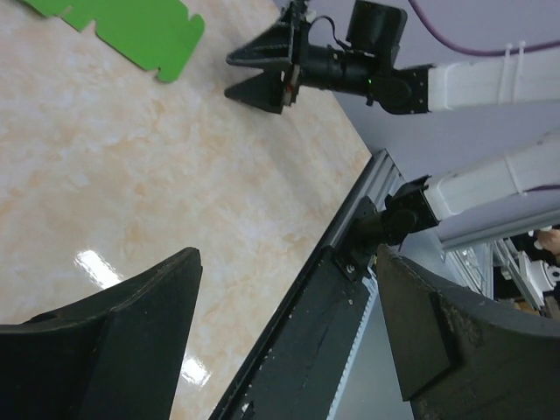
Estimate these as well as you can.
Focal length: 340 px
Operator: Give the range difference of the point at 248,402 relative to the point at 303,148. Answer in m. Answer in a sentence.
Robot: Depth difference is -0.235 metres.
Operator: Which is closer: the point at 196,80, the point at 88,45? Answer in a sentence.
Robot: That's the point at 88,45.
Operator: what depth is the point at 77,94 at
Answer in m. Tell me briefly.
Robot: Estimated at 0.334 metres.
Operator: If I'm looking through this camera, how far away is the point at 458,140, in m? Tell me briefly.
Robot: 0.753 metres.
